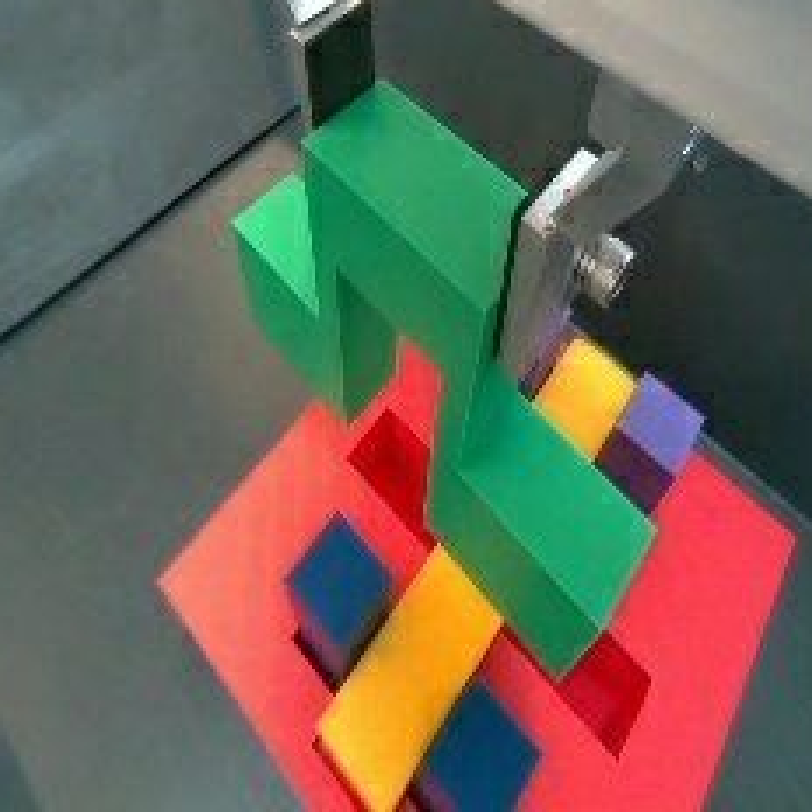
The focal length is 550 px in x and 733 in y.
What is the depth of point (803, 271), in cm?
29.3
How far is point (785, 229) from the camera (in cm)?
29.1
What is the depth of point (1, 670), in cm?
29.2
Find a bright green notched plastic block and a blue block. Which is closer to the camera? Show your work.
Bright green notched plastic block: pixel (393, 225), depth ≈ 13.2 cm
Blue block: pixel (481, 761), depth ≈ 18.4 cm
Depths: 13.2 < 18.4
Closer: bright green notched plastic block
